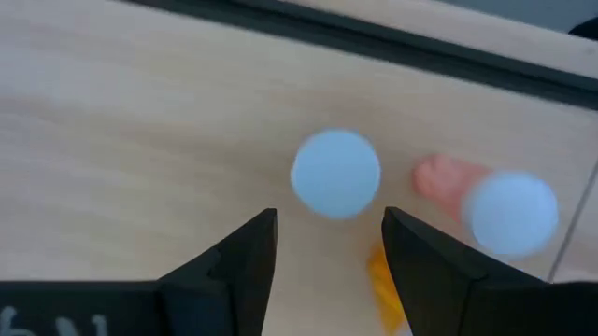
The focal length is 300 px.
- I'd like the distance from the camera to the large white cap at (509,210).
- 9.3 centimeters
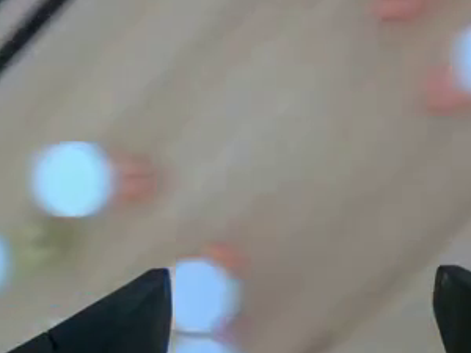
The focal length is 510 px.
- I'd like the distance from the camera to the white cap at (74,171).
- 17.7 centimeters
